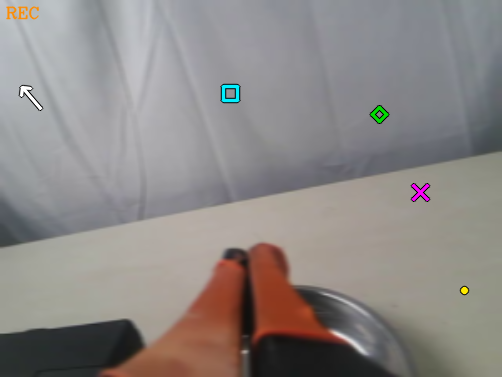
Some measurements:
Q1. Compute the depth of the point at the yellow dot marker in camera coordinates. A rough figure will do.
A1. approximately 41 cm

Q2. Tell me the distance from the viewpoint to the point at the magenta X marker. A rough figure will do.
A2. approximately 60 cm

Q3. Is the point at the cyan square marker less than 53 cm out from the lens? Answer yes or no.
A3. no

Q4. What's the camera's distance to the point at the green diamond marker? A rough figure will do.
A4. approximately 71 cm

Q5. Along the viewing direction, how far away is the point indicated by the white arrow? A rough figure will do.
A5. approximately 78 cm

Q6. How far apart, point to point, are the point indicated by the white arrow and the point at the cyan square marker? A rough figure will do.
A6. approximately 42 cm

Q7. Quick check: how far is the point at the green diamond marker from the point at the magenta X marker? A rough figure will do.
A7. approximately 18 cm

